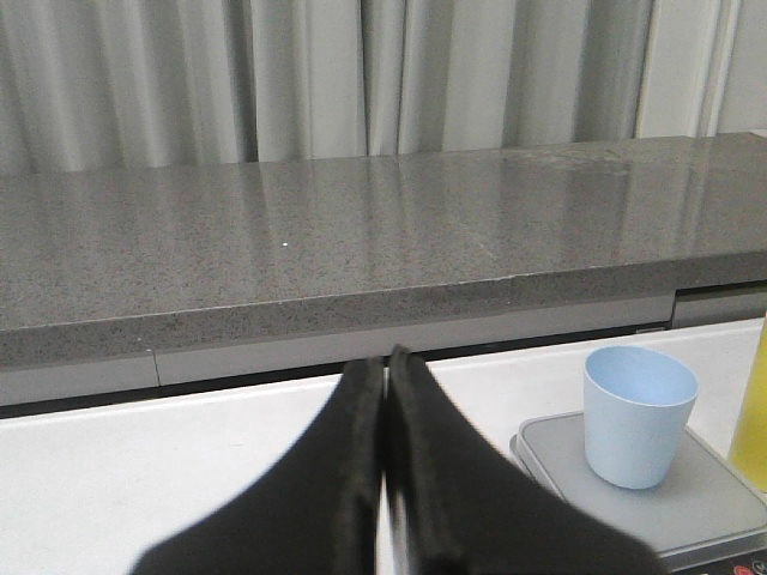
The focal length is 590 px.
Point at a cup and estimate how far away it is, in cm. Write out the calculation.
Pixel: (640, 392)
Opposite edges: (641, 347), (641, 488)
Apparent size = 488 - 347 = 141 px
True size: about 10.0 cm
Depth = focal length * true size / apparent size = 590 * 10.0 / 141 = 41.8 cm
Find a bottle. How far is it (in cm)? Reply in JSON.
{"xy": [749, 440], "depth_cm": 47.1}
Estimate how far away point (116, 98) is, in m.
1.075
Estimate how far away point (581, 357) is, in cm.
66.2
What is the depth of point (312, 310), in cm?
60.0
